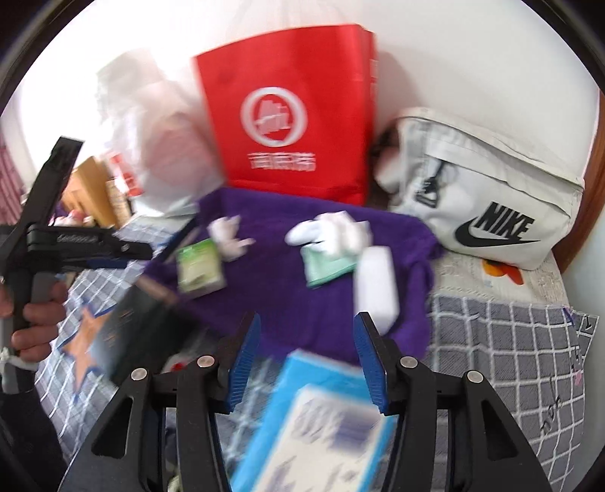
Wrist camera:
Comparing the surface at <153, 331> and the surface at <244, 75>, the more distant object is the surface at <244, 75>.
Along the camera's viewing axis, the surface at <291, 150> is 11.3 in out.
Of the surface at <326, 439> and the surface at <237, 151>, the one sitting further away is the surface at <237, 151>.
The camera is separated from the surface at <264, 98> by 9.4 in.
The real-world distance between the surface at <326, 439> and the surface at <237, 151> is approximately 14.3 in.
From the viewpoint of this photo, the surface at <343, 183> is 11.8 in away.
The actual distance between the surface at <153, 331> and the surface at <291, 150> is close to 10.6 in.
